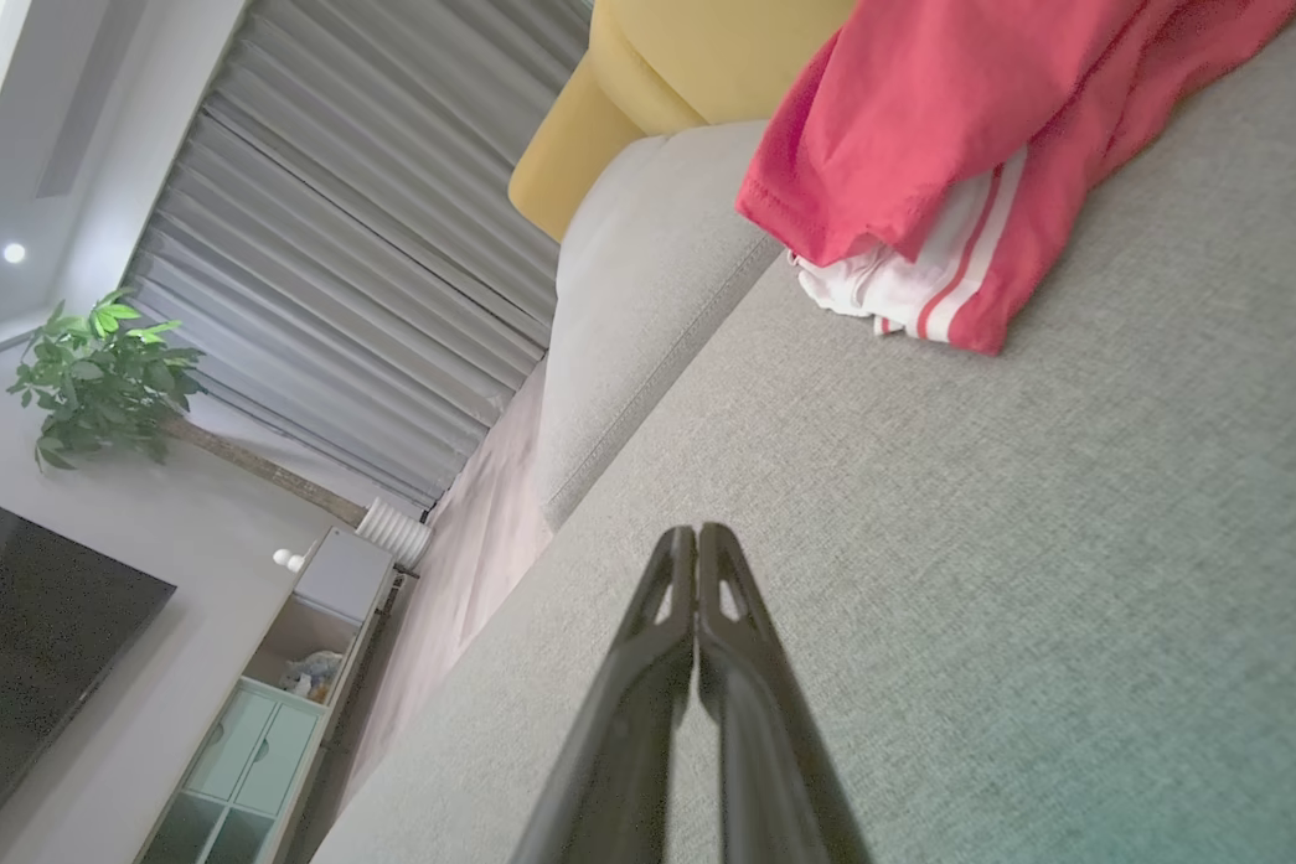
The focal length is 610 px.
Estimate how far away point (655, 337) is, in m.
0.641
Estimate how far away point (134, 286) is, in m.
3.197
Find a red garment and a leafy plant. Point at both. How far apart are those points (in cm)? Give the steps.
Red garment: at (1022, 91), depth ≈ 18.7 cm
Leafy plant: at (108, 379), depth ≈ 260.0 cm
Offset across the image ≈ 269.7 cm
Depth offset = 260.0 - 18.7 = 241.3 cm
Total distance = sqrt(offset across the image^2 + depth offset^2) = sqrt(269.7^2 + 241.3^2) = 361.9 cm
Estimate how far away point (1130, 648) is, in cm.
12.5
